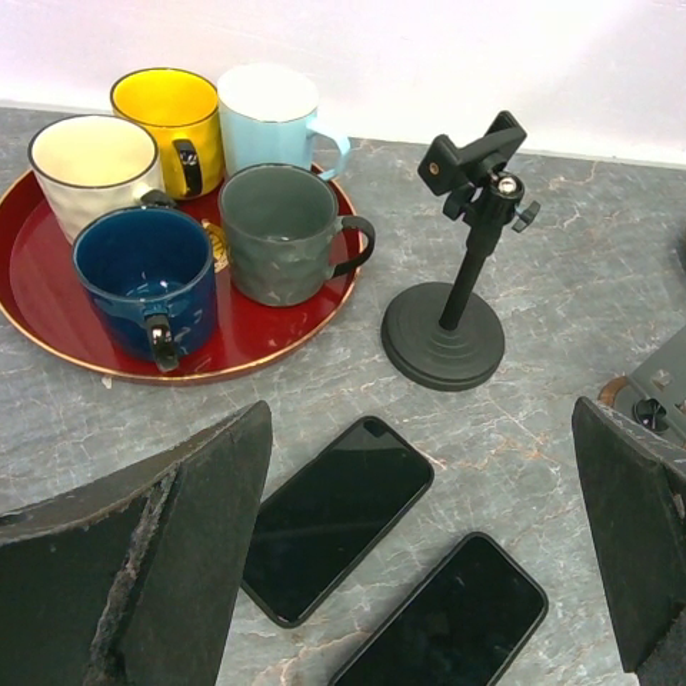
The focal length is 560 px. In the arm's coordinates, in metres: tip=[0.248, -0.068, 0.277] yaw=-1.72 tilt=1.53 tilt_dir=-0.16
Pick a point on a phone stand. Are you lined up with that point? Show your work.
Phone stand: pixel (443, 339)
Spot straight below the gripper: (338, 621)
Gap right in the image ≈ 0.068 m
Gap up in the image ≈ 0.221 m
Image right, in the arm's axes = (cos(yaw), sin(yaw)) = (cos(-1.72), sin(-1.72)) = (-0.149, -0.989)
Image up, in the arm's axes = (-sin(yaw), cos(yaw)) = (0.989, -0.149)
Move = gap right · image right + gap up · image up = 0.068 · (-0.149, -0.989) + 0.221 · (0.989, -0.149) = (0.208, -0.100) m
Target = tip + move = (0.248, -0.068) + (0.208, -0.100) = (0.456, -0.168) m
Distance to move = √(0.208² + (-0.100)²) = 0.231 m
Lined up (within 0.02 m)? 0.231 ≥ 0.02, so no
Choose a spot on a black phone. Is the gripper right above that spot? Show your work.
Black phone: pixel (339, 506)
Spot straight below the gripper: (338, 621)
Gap right in the image ≈ -0.007 m
Gap up in the image ≈ 0.072 m
Image right, in the arm's axes = (cos(yaw), sin(yaw)) = (cos(-1.72), sin(-1.72)) = (-0.149, -0.989)
Image up, in the arm's axes = (-sin(yaw), cos(yaw)) = (0.989, -0.149)
Move = gap right · image right + gap up · image up = -0.007 · (-0.149, -0.989) + 0.072 · (0.989, -0.149) = (0.072, -0.004) m
Target = tip + move = (0.248, -0.068) + (0.072, -0.004) = (0.320, -0.072) m
Distance to move = √(0.072² + (-0.004)²) = 0.072 m
Lined up (within 0.02 m)? 0.072 ≥ 0.02, so no
